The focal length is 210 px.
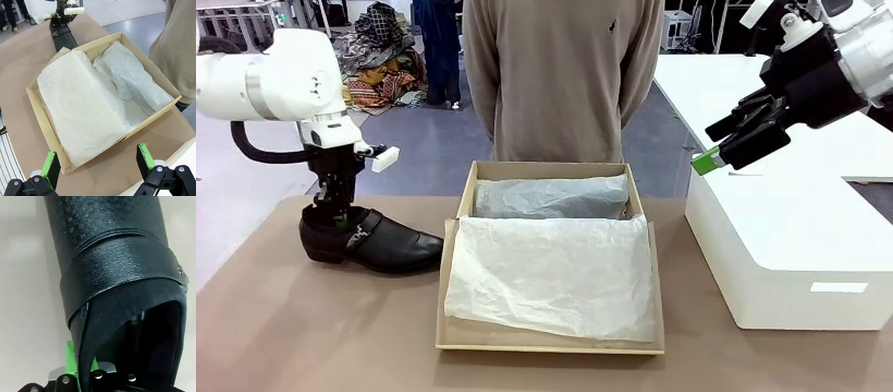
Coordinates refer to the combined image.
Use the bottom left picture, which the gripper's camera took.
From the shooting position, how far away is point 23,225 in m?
0.158

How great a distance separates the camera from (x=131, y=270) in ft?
0.321

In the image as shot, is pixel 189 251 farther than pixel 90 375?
Yes

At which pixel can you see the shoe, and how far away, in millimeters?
(111,247), 102 millimeters

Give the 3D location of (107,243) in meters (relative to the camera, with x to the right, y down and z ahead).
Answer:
(0.005, -0.025, 0.103)

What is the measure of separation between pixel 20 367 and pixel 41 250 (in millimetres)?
123

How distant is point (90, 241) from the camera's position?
4.16 inches

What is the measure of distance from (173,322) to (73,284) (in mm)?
62

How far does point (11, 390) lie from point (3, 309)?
0.334 feet

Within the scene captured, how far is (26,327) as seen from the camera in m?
0.188

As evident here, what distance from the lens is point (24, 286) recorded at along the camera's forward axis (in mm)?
175

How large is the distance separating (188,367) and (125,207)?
10.51 inches

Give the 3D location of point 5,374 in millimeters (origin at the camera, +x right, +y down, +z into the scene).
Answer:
(-96, 86, 198)

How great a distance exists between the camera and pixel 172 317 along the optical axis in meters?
0.117

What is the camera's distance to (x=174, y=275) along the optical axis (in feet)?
0.340

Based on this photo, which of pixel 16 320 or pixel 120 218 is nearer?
pixel 120 218

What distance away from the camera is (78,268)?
0.104m

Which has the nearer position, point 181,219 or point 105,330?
point 105,330
